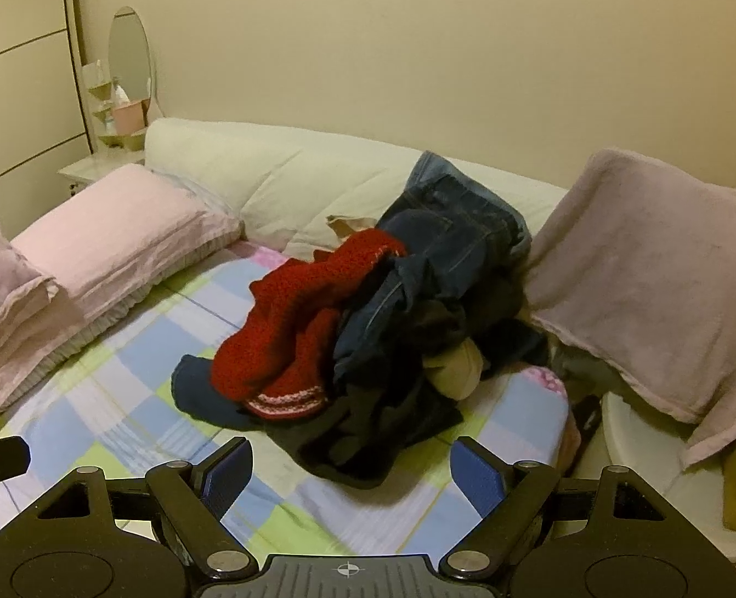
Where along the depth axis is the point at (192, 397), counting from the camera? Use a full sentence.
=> In camera coordinates, the point at (192, 397) has a depth of 61.0 cm.
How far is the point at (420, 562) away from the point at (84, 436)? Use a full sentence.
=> Measured point to point, the point at (420, 562) and the point at (84, 436) are 73.6 cm apart.
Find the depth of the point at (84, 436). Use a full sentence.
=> Measured from the camera, the point at (84, 436) is 56.7 cm away.
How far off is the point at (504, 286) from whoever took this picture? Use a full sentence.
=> Along the camera's viewing axis, the point at (504, 286) is 59.2 cm out.
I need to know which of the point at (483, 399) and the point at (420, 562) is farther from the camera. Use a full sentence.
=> Of the pair the point at (483, 399) and the point at (420, 562), the one farther out is the point at (483, 399).
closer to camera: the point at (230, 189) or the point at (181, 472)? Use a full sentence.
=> When the point at (230, 189) and the point at (181, 472) are compared by distance to the camera, the closer is the point at (181, 472).
